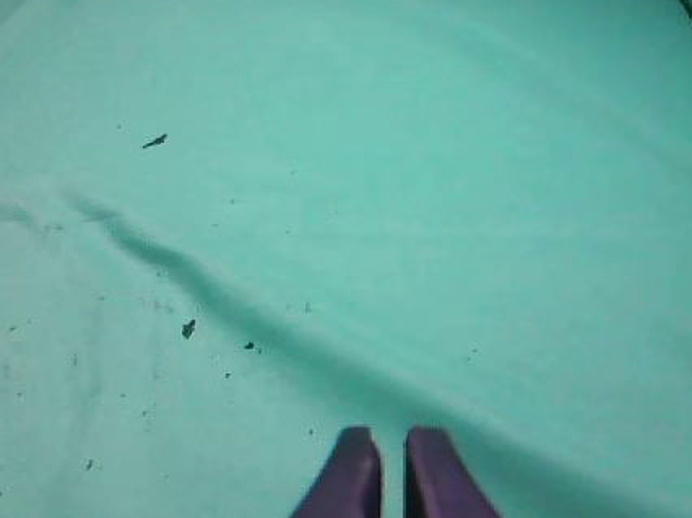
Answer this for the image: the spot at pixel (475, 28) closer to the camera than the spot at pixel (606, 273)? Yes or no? no
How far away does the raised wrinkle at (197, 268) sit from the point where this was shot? 36.7 cm
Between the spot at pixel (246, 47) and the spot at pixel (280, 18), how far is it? 5.5 cm
